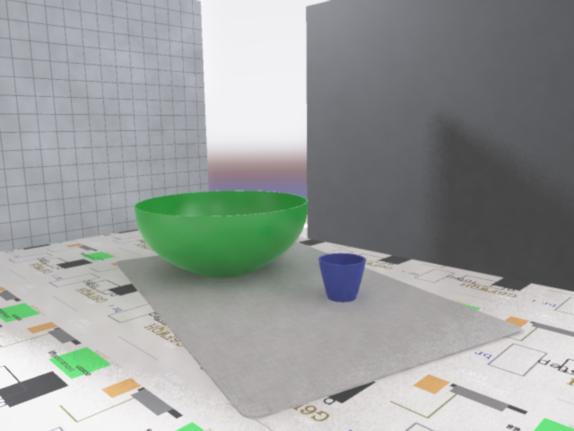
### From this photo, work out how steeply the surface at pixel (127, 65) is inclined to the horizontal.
approx. 90°

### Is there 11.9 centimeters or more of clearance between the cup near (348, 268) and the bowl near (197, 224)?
no

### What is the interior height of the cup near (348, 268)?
approx. 4.0 centimeters

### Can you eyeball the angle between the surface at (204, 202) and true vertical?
approx. 7°

